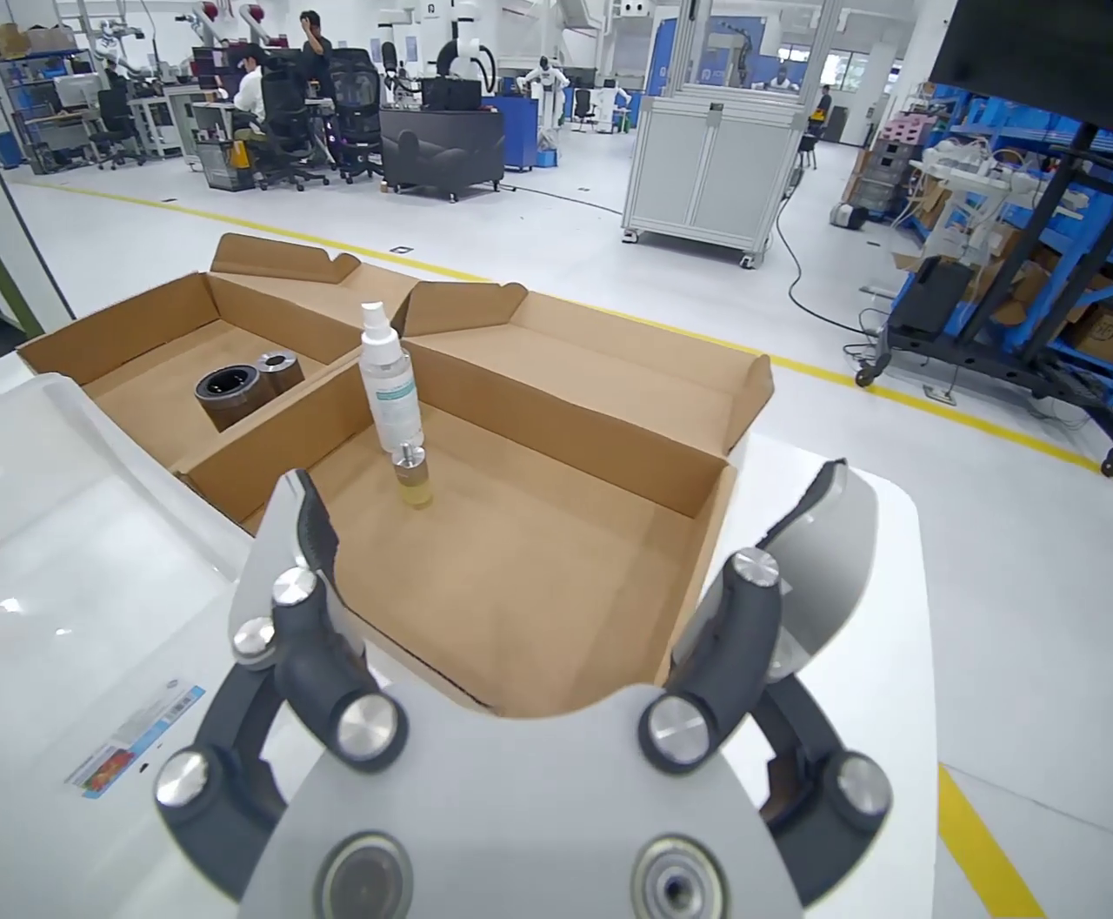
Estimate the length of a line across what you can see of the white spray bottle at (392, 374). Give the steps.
True size ~ 3.8 cm
Endpoints: (363, 381), (412, 370)
Size in pixels = sqrt((412 - 363)**2 + (381 - 370)**2) = 50 px
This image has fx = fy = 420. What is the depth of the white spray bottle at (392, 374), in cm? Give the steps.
Depth = focal length * true size / size in pixels = 420 * 3.8 / 50 = 31.9 cm
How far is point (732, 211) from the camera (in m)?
2.642
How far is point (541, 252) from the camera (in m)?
2.739
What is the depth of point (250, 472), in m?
0.322
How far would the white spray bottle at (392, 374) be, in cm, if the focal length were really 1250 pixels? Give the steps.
Depth = focal length * true size / size in pixels = 1250 * 3.8 / 50 = 95.0 cm
